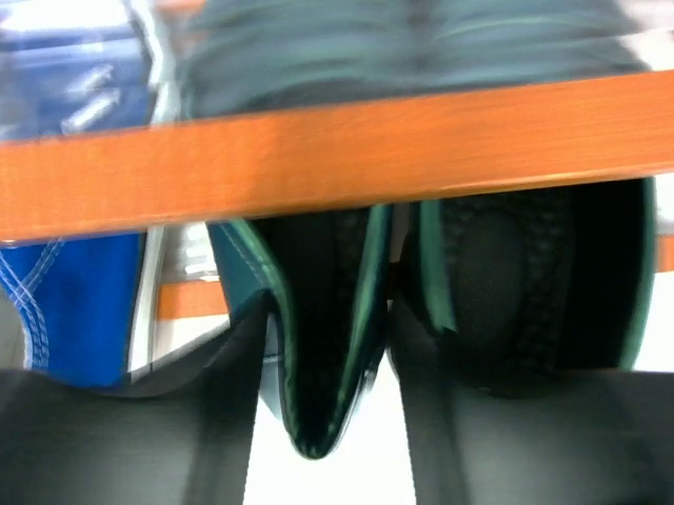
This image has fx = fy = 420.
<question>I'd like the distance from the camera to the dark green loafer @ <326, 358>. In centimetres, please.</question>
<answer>13.3 cm</answer>
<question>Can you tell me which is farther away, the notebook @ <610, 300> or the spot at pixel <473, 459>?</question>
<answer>I can't tell, because I don't see any notebook.</answer>
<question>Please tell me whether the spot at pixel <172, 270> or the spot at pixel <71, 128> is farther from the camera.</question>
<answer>the spot at pixel <172, 270></answer>
